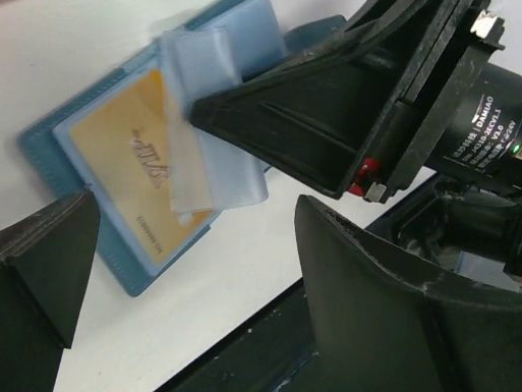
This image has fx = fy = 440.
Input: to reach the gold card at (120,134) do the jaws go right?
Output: No
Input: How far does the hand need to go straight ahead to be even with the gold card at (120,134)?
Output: 5.7cm
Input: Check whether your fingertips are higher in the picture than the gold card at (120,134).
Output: No
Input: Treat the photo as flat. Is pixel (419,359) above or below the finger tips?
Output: Below
